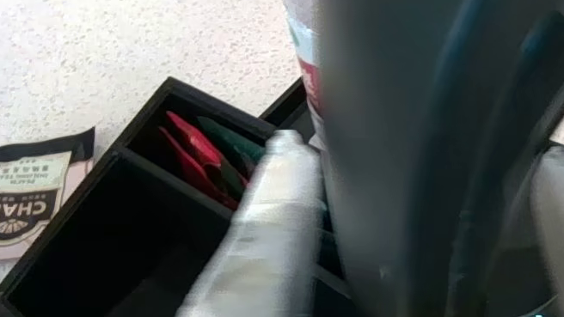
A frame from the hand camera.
(1) Estimate the camera's range to the point at [152, 43].
Solution: 44.9 cm
(2) I wonder if the point at [50, 136] is further away from the camera than the point at [181, 9]. Reply YES or NO.
Solution: NO
(3) Is the point at [125, 102] more remote from the camera than the point at [150, 185]? Reply YES or NO.
Solution: YES
(4) Need to know if the point at [15, 239] is further from the camera than the point at [216, 222]. Reply YES or NO.
Solution: YES
